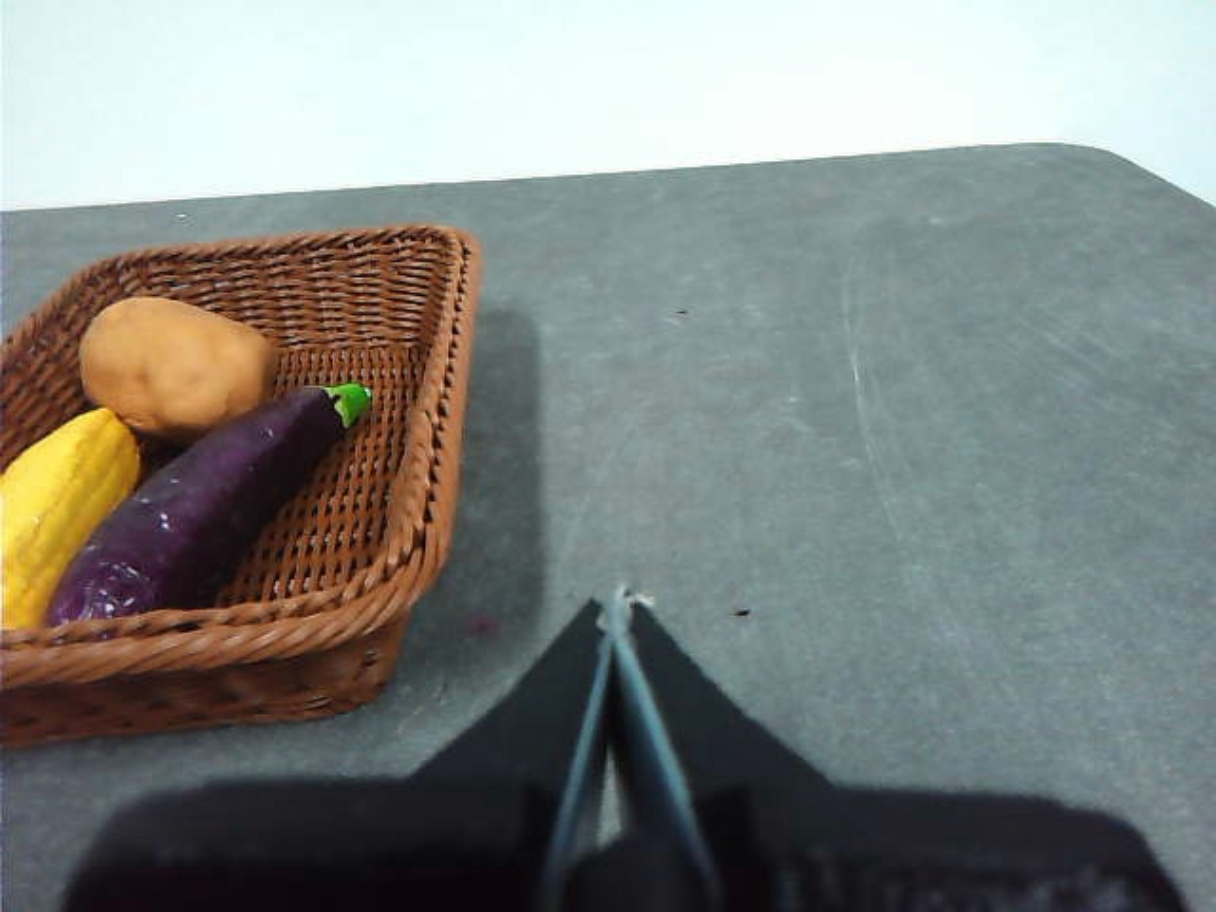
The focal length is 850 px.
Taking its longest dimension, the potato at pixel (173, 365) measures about 3.1 inches.
